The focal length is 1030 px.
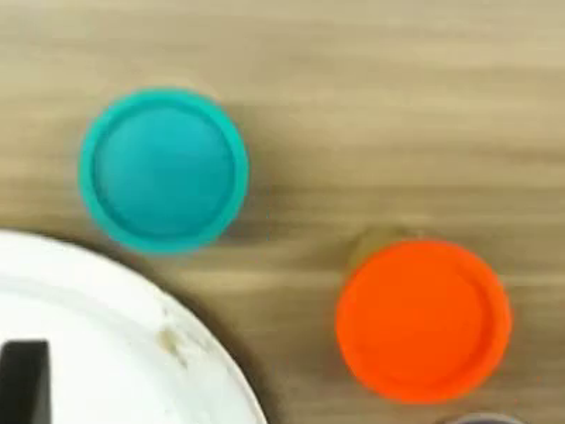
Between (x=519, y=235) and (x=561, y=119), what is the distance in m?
0.04

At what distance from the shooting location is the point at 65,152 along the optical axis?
14.04 inches

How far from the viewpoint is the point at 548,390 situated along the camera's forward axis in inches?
15.10

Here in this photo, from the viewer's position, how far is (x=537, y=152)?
1.191 feet

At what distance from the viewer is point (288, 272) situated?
0.37 metres

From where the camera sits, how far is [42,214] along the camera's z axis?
362 millimetres

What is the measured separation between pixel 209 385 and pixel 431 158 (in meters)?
0.11

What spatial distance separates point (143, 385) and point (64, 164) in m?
0.09

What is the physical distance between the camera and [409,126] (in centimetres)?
35.9

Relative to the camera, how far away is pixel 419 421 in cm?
38.5

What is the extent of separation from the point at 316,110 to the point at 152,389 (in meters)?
0.12

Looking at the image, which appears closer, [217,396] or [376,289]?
[376,289]

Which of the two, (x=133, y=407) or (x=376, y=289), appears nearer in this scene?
(x=376, y=289)

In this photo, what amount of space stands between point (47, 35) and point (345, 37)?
0.330 ft

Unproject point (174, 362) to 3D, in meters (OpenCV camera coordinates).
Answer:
(-0.038, 0.053, 0.359)

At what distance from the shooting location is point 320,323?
1.230 feet

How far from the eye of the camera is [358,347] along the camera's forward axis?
0.32 meters

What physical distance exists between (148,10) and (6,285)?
0.11 m

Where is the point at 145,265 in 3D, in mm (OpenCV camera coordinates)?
(-49, 19, 368)

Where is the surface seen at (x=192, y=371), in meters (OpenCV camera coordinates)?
(-0.032, 0.056, 0.359)
